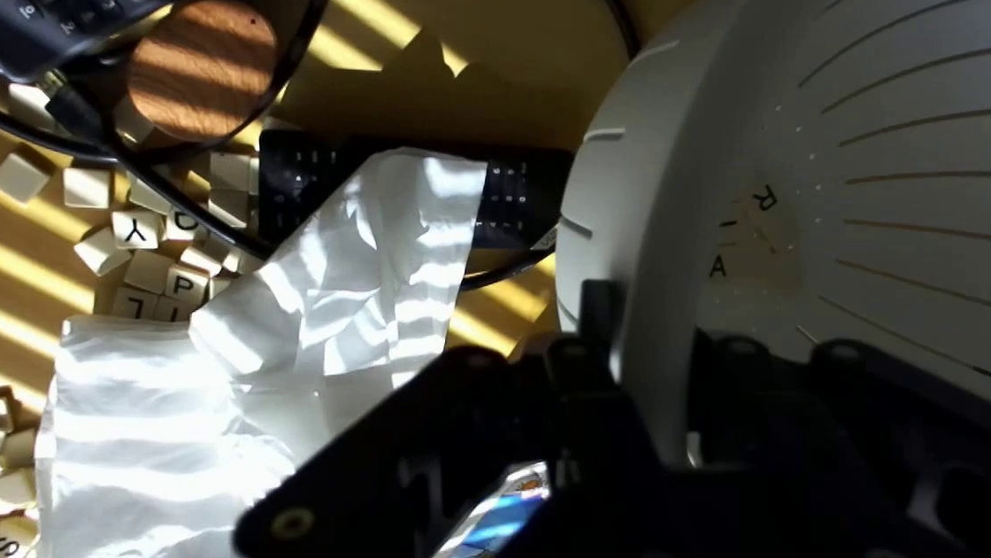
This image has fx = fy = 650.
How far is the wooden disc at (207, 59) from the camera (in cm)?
29.7
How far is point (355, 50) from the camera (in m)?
0.334
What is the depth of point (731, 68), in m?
0.123
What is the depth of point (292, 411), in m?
0.285
